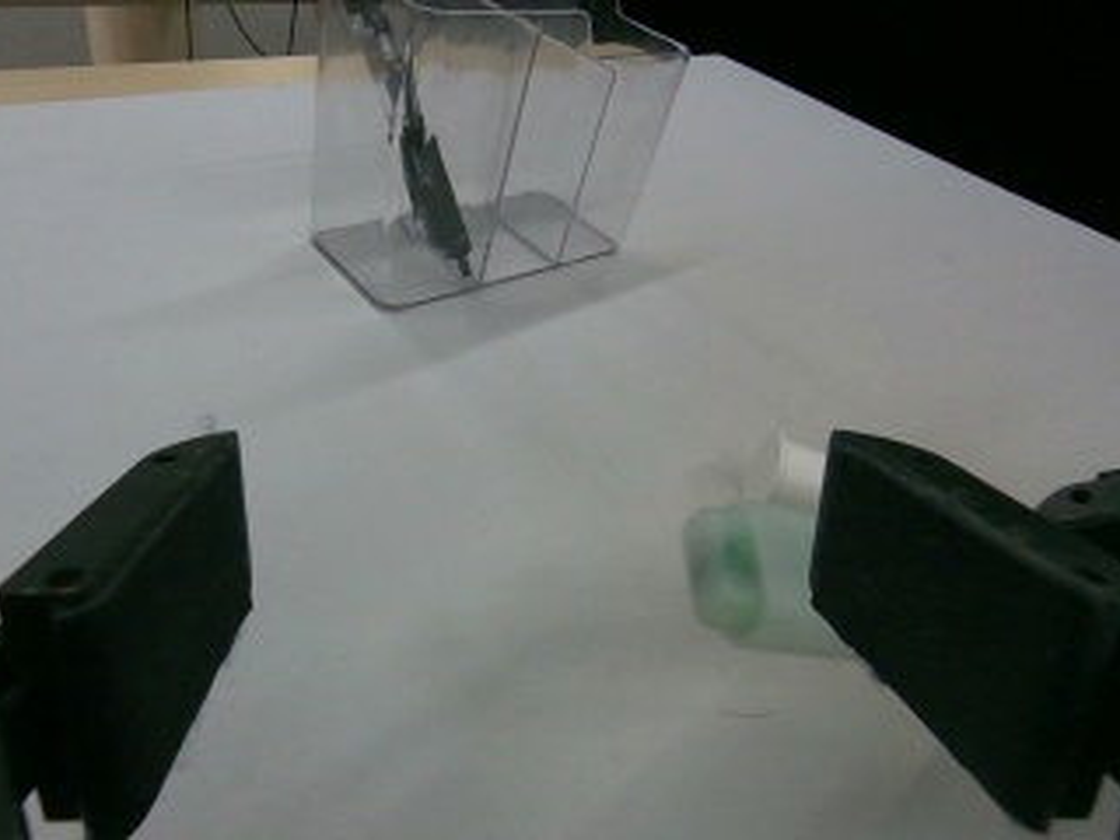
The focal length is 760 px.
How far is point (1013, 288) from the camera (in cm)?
38.9
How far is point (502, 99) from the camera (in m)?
0.239
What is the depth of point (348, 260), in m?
0.277
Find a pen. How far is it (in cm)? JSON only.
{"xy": [432, 187], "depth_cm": 24.6}
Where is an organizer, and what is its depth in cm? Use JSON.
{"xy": [572, 141], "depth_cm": 27.0}
